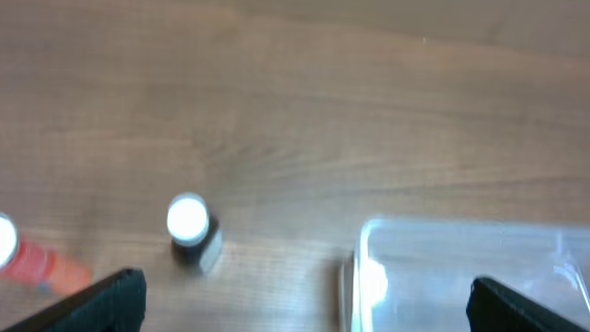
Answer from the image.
**What is the lateral distance, with direction, from the gripper tips to the container near [416, 262]?
A: 12.7 cm to the left B: 12.7 cm to the right**
B

**I'd like the distance from the camera to the container near [416, 262].
A: 38.8 cm B: 76.7 cm C: 151.4 cm D: 299.2 cm**
A

